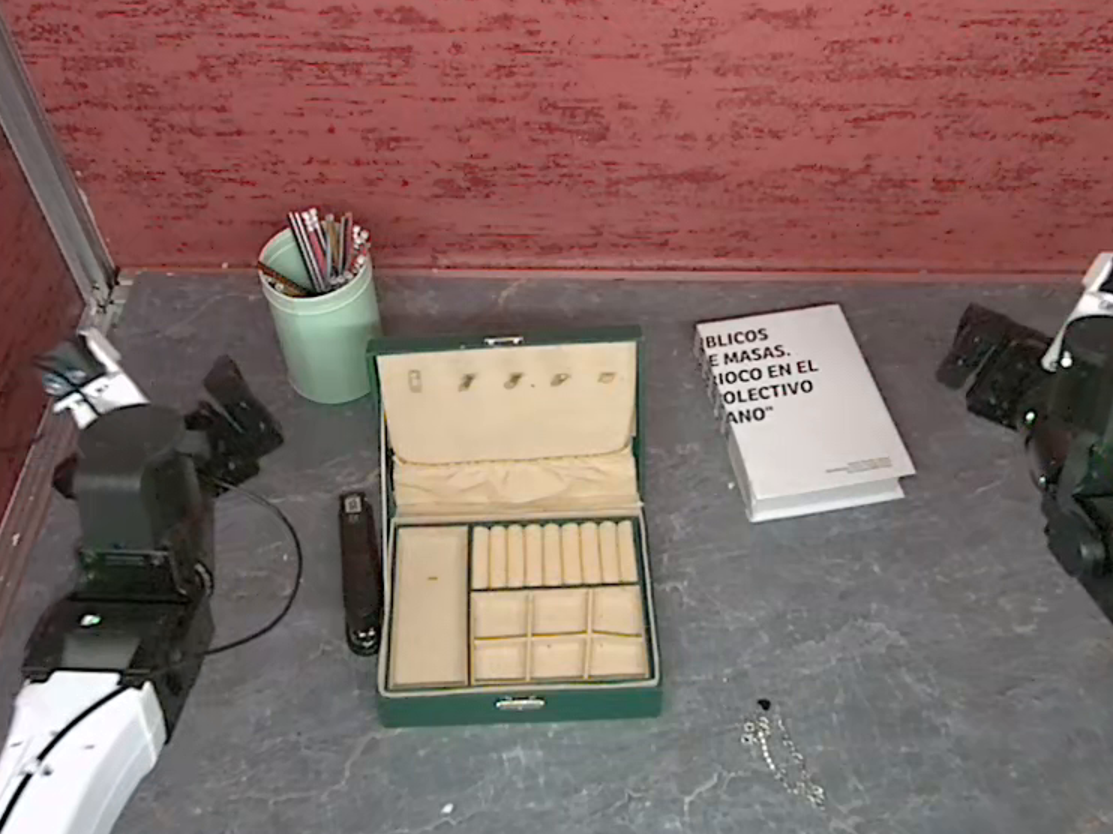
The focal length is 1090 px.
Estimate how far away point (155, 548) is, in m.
0.596
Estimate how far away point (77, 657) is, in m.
0.560
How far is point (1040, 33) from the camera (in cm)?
102.8
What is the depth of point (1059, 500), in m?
0.650
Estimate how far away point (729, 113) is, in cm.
109.6
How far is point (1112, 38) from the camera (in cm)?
103.8
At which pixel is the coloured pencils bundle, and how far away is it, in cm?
(332, 248), 105.7 cm
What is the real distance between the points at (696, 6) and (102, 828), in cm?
81.6
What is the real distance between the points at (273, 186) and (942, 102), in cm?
70.4
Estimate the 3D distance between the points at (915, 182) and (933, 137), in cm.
5.9
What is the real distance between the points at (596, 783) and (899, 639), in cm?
29.8
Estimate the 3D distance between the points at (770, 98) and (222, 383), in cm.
63.3
